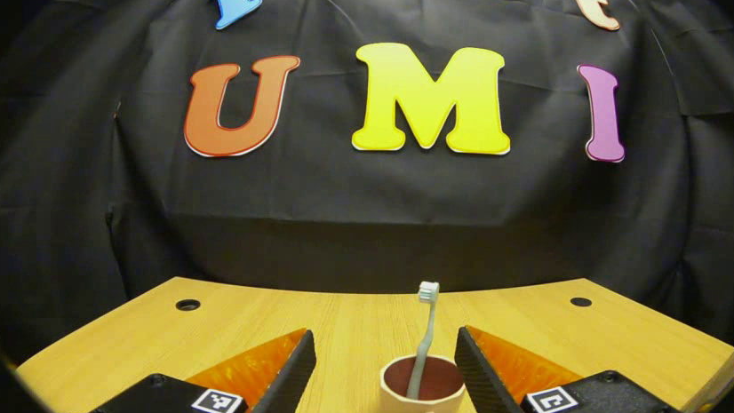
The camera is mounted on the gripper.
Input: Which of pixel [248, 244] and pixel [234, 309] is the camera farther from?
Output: pixel [248, 244]
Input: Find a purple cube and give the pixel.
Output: I can't see the purple cube here.
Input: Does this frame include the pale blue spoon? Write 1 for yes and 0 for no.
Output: 0
